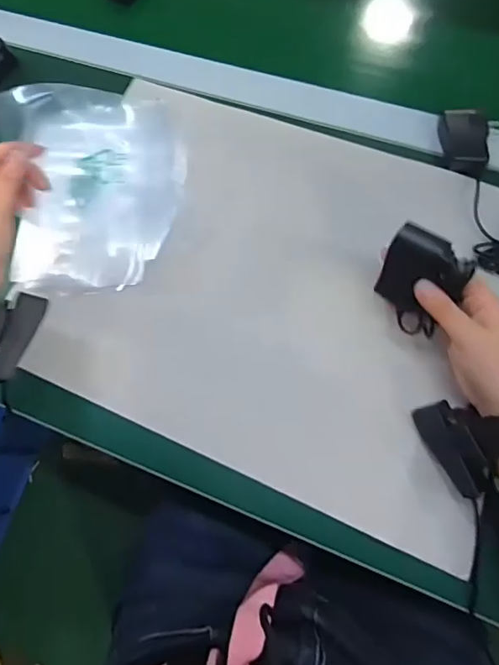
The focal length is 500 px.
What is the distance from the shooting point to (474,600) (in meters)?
0.468

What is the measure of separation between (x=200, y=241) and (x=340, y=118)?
11.59 inches

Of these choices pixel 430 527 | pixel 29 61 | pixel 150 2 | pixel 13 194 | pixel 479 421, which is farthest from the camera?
pixel 150 2

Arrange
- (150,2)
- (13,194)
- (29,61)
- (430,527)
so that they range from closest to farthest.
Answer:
(13,194) → (430,527) → (29,61) → (150,2)

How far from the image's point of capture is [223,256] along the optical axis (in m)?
0.495

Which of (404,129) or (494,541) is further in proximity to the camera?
(404,129)

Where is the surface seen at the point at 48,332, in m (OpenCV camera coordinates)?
(-0.202, -0.006, 0.494)

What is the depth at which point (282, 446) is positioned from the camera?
483 millimetres

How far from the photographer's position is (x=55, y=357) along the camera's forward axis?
19.40 inches

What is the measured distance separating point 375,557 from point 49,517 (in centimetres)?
89.6

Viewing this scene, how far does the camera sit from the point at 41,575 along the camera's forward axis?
114.4cm

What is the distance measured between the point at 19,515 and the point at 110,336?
0.832 metres

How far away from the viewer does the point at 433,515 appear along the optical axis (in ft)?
1.569

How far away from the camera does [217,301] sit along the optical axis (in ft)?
1.620

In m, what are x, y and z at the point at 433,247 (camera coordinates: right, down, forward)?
(0.148, -0.075, 0.413)

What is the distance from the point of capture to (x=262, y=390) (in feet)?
1.595

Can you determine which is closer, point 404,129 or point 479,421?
point 479,421

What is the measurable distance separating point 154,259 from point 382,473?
0.935ft

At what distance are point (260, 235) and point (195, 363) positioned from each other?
14.0 cm

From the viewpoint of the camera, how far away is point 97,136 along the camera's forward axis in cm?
53.1

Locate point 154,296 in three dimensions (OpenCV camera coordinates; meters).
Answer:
(-0.099, -0.042, 0.506)

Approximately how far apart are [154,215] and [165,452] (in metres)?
0.232

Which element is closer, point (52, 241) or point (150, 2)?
point (52, 241)
